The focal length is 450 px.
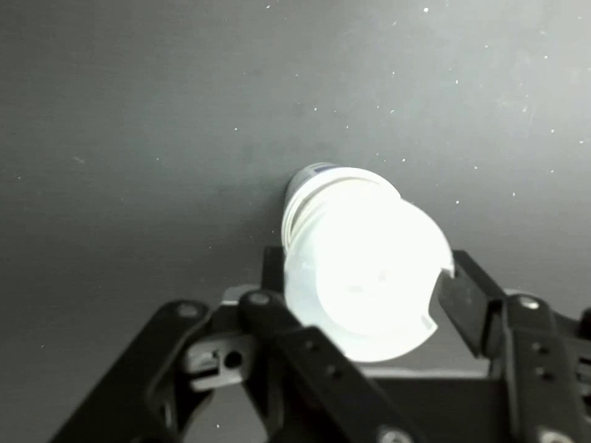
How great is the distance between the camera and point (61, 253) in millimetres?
376

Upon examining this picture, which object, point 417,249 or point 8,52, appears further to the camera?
point 8,52

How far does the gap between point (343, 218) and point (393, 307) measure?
1.55 inches

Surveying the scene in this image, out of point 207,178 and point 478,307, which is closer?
point 478,307

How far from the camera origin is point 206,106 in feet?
1.177

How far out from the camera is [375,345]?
174mm

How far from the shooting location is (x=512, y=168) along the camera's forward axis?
0.370 m

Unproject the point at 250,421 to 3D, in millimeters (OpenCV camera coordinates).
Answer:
(-40, 179, 401)

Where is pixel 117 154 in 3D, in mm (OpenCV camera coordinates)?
(-145, -54, 364)

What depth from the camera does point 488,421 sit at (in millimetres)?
84

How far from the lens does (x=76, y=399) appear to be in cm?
39.6

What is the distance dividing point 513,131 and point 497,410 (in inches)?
12.92

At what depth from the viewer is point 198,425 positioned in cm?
40.1

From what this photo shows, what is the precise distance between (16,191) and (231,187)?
178mm

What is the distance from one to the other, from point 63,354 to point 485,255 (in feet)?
1.219

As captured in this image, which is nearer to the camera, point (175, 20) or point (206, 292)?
point (175, 20)

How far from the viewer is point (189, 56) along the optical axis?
353mm

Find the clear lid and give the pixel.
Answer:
(368, 277)
